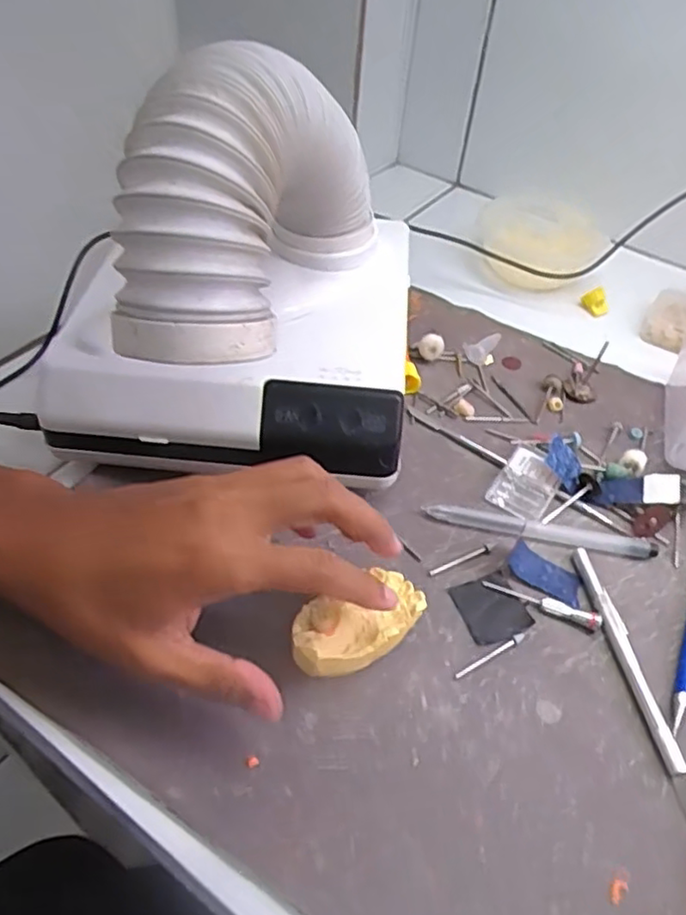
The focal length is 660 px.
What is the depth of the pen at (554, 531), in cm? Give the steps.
Edge pixels: (422, 510), (657, 552)
True size parallel to the image plane: about 13.4 cm
Apparent size = sqrt((657 - 422)^2 + (552 - 510)^2) = 239 px
Distance from the camera = focal length * true size / apparent size = 660 * 13.4 / 239 = 37.0 cm
